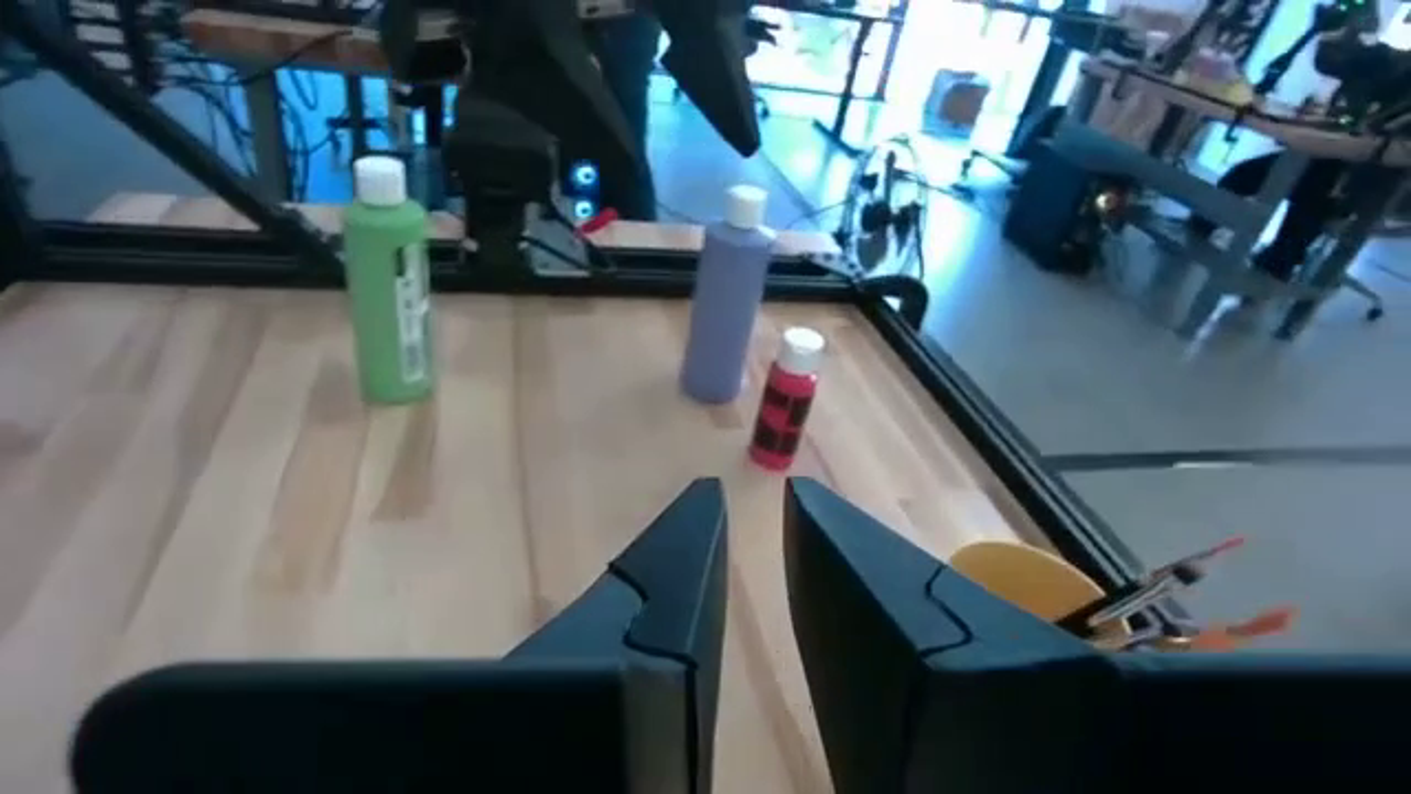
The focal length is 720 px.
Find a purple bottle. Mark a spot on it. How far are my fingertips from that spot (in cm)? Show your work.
Where the fingertips would meet: pixel (771, 512), depth ≈ 10.9 cm
Purple bottle: pixel (737, 250), depth ≈ 50.0 cm
Forward = object depth − fingertip depth = 50.0 − 10.9 = 39.1 cm
Right of the fingertips ≈ 1.4 cm
Down from the fingertips ≈ -11.6 cm
Distance = √(forward² + right² + down²) = √(39.1² + 1.4² + (-11.6)²) = 40.8 cm
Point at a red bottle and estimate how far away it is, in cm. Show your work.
Position in the image: (790, 384)
Edge pixels: (767, 466), (808, 328)
Size in pixels = √((808 − 767)² + (466 − 328)²) = 144 px
Actual size ≈ 10.2 cm
Distance = focal length × actual size / size in pixels = 720 × 10.2 / 144 = 51.0 cm
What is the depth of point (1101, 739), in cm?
3.7
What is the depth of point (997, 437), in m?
0.567
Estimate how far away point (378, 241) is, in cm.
43.9
